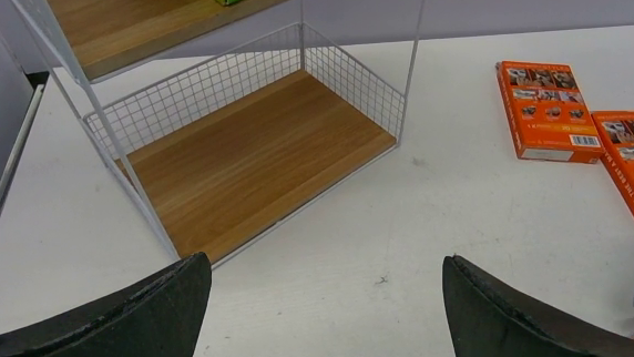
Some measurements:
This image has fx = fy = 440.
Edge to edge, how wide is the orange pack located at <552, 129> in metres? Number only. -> 0.109
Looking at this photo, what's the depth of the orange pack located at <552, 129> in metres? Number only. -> 0.542
